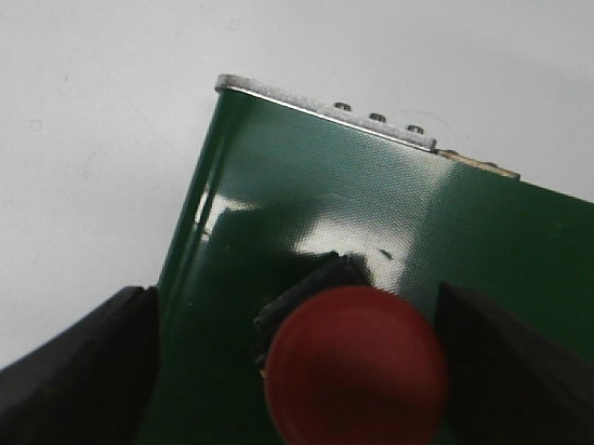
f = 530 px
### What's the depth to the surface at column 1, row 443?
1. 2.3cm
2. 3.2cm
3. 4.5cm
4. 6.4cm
4

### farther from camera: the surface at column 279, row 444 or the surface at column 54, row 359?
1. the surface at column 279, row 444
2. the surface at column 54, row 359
1

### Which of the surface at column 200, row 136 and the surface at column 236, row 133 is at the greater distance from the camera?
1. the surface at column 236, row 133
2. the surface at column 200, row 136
2

